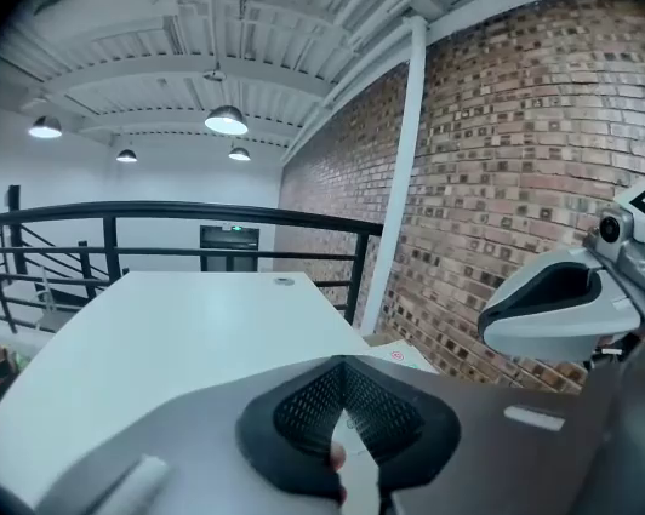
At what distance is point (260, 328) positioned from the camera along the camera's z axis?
1.086 feet

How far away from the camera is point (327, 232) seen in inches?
84.01

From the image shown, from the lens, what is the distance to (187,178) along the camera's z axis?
15.195 feet

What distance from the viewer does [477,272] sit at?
2.059 ft

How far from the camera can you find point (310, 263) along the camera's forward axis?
8.605ft

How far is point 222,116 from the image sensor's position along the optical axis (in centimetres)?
162.5

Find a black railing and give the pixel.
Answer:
[138,222]

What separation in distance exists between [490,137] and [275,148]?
5.976 m

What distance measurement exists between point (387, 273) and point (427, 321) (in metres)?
0.346

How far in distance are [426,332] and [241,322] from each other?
0.912 meters

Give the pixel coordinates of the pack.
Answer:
(403, 353)

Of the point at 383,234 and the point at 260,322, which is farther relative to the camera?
the point at 383,234

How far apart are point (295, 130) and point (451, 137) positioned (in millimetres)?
4302

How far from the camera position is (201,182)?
15.861 feet

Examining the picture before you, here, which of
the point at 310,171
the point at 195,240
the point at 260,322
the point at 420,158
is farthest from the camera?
the point at 195,240

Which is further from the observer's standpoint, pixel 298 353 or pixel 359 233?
pixel 359 233

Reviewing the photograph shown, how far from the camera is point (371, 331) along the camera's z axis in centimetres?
107.5

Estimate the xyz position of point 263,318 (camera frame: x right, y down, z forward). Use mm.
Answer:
(-125, 126, 368)

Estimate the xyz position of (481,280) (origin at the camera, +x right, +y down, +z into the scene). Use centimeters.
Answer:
(66.9, 9.1, 60.3)
